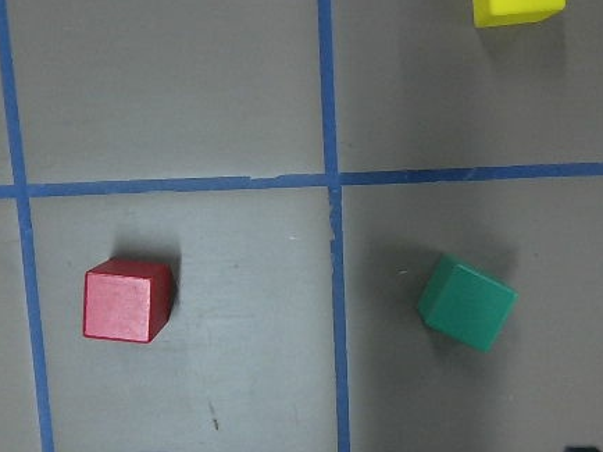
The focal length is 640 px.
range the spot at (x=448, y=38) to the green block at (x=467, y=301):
19.1 cm.
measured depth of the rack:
Not found.
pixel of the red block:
(x=125, y=301)
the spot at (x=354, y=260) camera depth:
49.6 cm.
